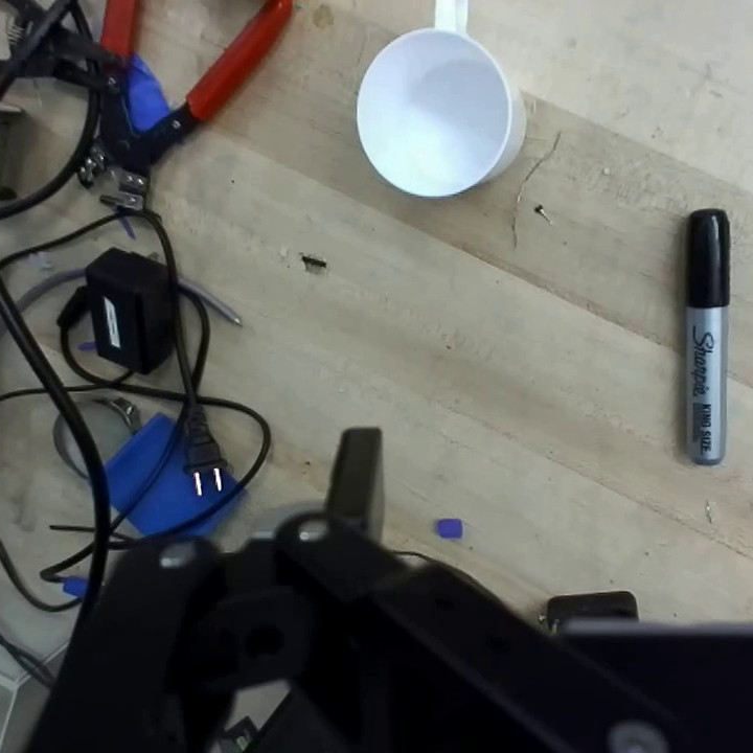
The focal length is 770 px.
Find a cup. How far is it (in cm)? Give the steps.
Position in the image: (436, 115)
Edges: (395, 40), (476, 185)
Size in the image = √((476 - 395)² + (185 - 40)²) = 166 px
Physical size ≈ 7.4 cm
Depth = focal length × physical size / size in the image = 770 × 7.4 / 166 = 34.3 cm
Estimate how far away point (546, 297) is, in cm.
43.7
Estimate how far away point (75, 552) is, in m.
0.567
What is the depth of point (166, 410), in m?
0.512
